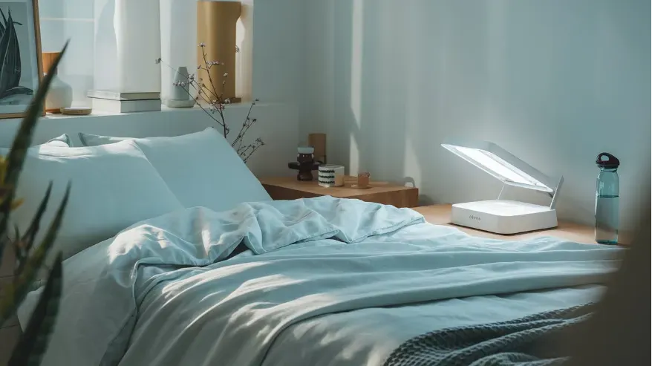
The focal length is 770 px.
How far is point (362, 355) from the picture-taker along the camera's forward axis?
5.61 feet

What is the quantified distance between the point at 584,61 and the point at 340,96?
1.55m

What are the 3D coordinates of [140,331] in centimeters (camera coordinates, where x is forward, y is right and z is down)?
(223, -53, 43)

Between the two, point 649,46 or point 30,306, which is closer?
point 30,306

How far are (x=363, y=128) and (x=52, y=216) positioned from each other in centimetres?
199

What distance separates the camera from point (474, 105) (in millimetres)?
3686

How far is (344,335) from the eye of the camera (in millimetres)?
1786

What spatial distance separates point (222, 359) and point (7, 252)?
1472 millimetres

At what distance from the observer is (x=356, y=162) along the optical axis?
14.4 feet

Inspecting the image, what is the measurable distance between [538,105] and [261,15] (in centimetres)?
169

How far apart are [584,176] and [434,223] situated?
662 millimetres

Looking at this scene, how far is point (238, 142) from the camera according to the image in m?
4.19

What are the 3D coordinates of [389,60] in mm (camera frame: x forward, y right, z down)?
(4113, 337, -651)

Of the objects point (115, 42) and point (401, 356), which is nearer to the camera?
point (401, 356)

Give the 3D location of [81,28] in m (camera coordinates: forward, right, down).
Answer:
(3.93, -1.24, -0.78)

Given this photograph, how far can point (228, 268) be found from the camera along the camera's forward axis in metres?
2.33

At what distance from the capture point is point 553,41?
3.33 m

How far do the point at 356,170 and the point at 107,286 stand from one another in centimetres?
227

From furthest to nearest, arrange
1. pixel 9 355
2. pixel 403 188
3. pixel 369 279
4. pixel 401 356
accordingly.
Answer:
1. pixel 403 188
2. pixel 9 355
3. pixel 369 279
4. pixel 401 356

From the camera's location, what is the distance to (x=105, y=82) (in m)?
3.93

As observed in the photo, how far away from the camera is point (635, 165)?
3094 mm

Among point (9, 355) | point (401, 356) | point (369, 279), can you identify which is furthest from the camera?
point (9, 355)

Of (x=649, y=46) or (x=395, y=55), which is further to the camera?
(x=395, y=55)
